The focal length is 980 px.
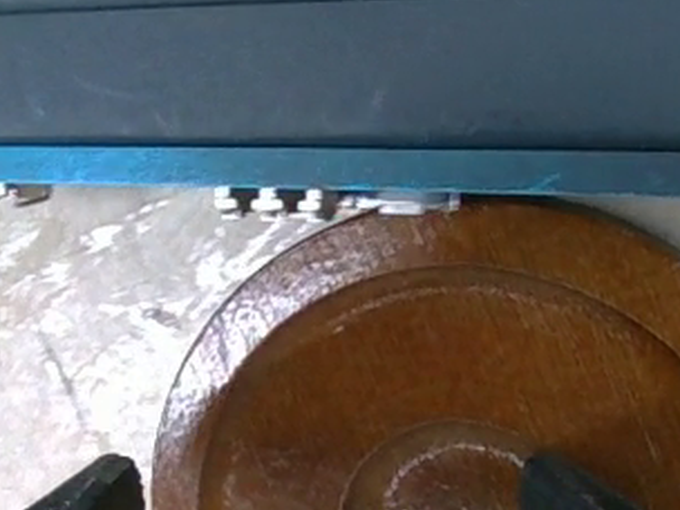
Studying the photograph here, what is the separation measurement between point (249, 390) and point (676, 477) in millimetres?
66

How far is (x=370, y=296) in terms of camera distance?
0.483 feet

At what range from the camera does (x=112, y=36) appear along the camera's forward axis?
0.385 feet

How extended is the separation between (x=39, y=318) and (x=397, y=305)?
7.1 centimetres

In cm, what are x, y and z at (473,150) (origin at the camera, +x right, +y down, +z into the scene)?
(1.4, -1.1, 10.7)

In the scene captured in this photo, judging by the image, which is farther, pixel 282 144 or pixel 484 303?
pixel 484 303

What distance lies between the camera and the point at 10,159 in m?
0.12

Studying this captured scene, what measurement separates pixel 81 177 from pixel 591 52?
0.06 metres

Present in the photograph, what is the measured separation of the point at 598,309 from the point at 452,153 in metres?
0.04

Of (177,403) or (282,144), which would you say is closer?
(282,144)

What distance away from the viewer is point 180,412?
15.9 centimetres

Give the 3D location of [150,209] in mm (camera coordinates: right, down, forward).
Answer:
(-32, -7, 168)

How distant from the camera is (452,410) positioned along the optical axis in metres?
0.15

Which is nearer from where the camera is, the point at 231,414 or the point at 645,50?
the point at 645,50

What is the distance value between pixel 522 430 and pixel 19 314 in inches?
3.71

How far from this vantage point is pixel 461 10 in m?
0.10

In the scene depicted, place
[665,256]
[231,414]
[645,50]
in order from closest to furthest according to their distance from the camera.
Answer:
[645,50] → [665,256] → [231,414]

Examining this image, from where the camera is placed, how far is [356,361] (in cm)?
14.9

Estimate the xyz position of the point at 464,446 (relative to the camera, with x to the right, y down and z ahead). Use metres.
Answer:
(0.019, 0.029, 0.146)

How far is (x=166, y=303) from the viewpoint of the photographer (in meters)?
0.17

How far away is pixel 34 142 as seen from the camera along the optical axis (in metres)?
0.12

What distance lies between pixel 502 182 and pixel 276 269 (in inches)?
2.07

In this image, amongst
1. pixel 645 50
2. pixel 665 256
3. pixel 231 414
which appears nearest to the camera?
pixel 645 50
